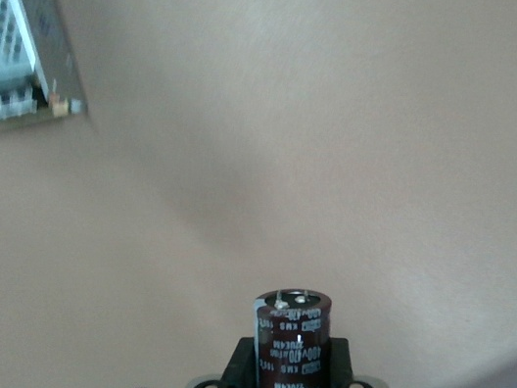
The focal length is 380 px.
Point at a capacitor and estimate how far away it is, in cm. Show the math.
Pixel: (292, 338)
Edges: (257, 360), (329, 360)
Span in the image = 329 − 257 = 72 px
Real span ≈ 2.7 cm
Distance from the camera = focal length × real span ÷ span in the image = 380 × 2.7 ÷ 72 = 14.2 cm
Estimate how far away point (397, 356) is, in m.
0.281
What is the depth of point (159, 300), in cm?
26.8
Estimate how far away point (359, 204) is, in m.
0.261
